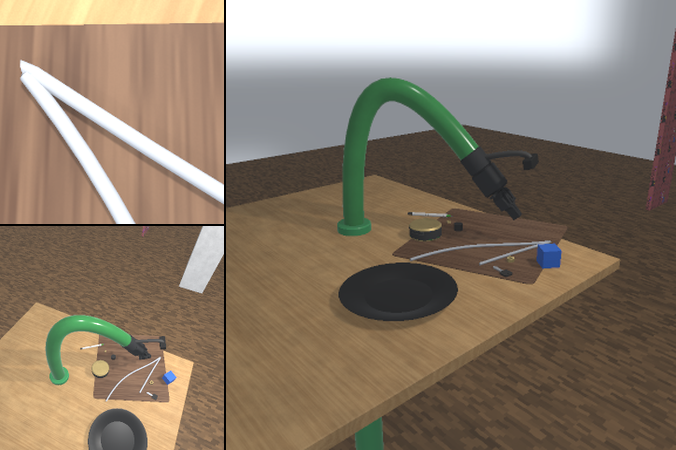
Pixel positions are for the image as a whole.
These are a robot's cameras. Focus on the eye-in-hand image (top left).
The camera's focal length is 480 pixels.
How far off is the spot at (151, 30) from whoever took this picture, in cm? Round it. roughly 21 cm
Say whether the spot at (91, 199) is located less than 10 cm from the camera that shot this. nope
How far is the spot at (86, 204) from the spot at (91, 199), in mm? roughly 3 mm
